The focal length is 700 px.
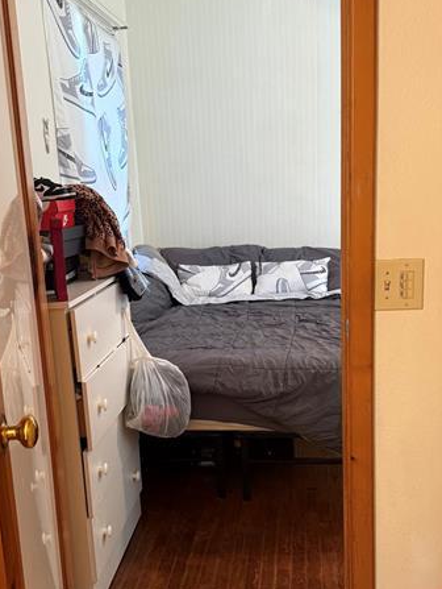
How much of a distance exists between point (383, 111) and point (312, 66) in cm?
326

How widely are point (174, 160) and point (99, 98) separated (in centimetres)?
98

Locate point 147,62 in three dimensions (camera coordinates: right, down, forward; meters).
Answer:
(-0.47, -1.51, 4.71)

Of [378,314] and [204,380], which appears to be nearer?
[378,314]

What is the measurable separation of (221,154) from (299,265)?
0.99 meters

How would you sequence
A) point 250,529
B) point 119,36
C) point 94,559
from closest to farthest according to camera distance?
point 94,559 < point 250,529 < point 119,36

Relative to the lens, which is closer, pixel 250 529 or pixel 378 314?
pixel 378 314

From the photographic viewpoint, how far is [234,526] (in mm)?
2695

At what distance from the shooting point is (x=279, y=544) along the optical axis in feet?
8.27

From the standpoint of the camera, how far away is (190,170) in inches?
189

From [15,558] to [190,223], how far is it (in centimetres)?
390

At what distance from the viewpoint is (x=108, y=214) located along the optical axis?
224cm

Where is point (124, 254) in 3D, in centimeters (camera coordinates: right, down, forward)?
(-31, -13, 229)

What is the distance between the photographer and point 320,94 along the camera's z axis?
4594 millimetres

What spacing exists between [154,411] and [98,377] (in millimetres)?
455

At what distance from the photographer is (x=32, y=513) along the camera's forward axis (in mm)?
1343

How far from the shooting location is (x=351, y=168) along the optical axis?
1.53 meters

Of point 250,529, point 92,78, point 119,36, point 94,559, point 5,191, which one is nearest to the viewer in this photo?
point 5,191

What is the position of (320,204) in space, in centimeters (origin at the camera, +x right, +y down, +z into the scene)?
(67, -59, 471)

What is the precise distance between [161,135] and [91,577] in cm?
336

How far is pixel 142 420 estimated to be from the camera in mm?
2501

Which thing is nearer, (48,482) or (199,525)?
(48,482)

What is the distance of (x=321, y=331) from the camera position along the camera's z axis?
3.29 meters
